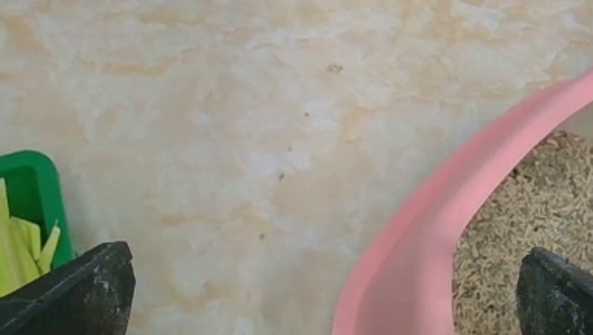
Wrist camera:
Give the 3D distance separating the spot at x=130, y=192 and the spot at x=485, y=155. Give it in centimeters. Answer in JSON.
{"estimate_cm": 25.6}

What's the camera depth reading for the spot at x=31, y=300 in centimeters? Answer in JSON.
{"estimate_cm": 10.8}

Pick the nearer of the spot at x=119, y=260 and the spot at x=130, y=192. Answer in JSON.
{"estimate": "spot at x=119, y=260"}

